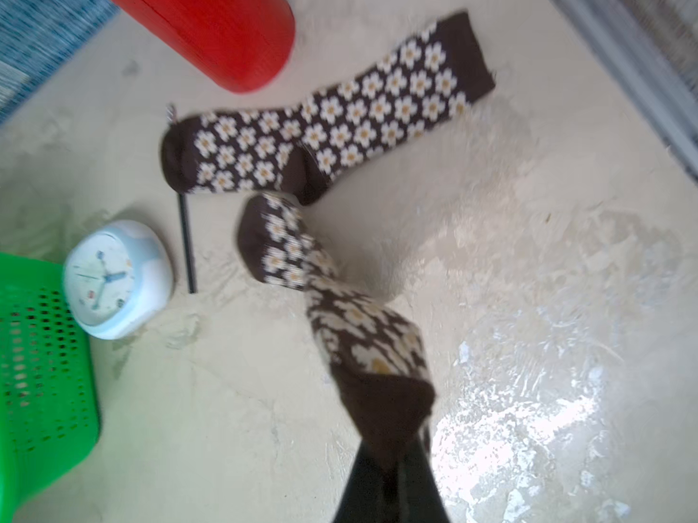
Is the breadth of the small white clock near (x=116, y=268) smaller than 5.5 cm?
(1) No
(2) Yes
1
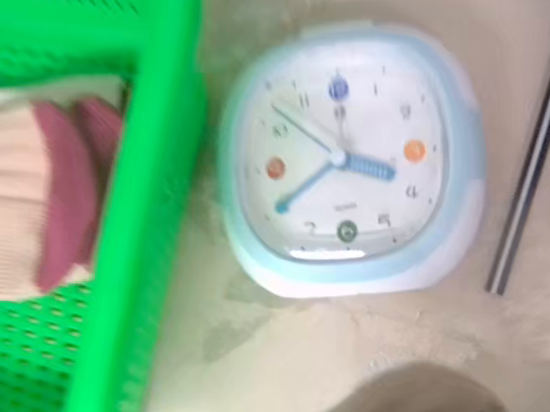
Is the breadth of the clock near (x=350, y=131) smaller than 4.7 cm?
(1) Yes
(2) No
2
